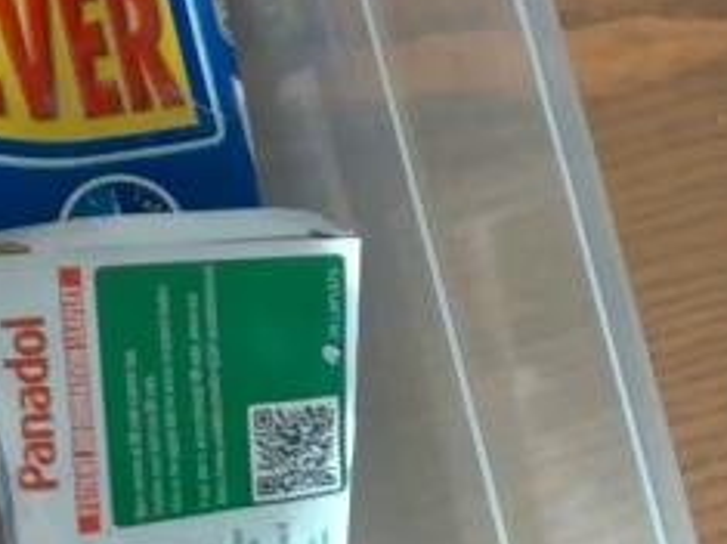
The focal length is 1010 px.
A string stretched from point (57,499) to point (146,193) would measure 57 mm.
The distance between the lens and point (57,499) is 127 mm.
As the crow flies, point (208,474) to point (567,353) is 111 mm.
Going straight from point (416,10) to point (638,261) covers 75 mm.
